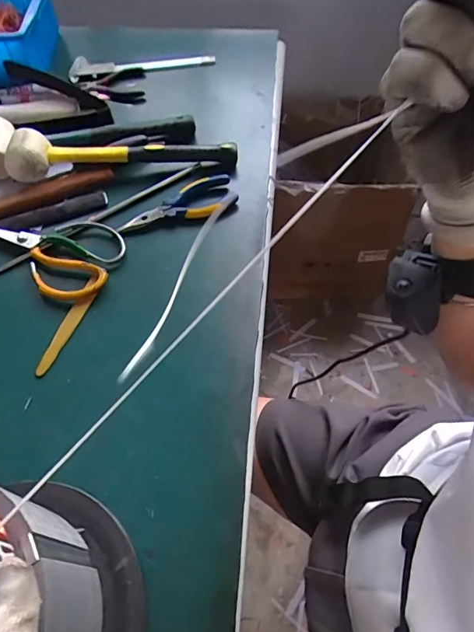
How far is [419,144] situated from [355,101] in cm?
105.1

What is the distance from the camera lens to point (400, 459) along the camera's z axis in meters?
0.47

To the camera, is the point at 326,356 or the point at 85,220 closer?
the point at 85,220

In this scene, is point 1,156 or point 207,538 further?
point 1,156

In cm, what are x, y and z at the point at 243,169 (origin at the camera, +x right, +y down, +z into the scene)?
(0.8, -19.4, 57.5)

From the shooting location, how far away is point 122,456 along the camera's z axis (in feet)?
1.22

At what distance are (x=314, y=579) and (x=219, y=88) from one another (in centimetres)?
71.5

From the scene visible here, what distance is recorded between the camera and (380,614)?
36.8 cm

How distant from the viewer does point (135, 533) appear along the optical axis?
13.51 inches

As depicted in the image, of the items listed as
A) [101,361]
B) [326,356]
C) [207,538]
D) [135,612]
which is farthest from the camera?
[326,356]

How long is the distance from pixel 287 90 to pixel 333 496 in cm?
96.7

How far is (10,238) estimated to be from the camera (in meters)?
0.51

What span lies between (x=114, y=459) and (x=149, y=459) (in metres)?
0.03

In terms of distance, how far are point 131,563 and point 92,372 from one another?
0.17 metres

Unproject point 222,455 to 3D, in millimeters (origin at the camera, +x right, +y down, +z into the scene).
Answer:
(-12, 122, 379)

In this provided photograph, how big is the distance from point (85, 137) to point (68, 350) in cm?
33.5

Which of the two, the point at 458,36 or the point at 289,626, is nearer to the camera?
the point at 458,36

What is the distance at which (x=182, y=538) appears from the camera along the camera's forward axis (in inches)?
13.64

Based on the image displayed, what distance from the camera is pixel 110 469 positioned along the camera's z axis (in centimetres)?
36.5

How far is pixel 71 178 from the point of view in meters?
0.56

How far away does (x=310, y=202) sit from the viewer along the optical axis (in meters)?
1.07

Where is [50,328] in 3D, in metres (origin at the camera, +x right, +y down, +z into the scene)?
(-0.190, 0.013, 0.444)

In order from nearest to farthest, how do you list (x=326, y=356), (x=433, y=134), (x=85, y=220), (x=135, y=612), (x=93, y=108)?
(x=433, y=134)
(x=135, y=612)
(x=85, y=220)
(x=93, y=108)
(x=326, y=356)
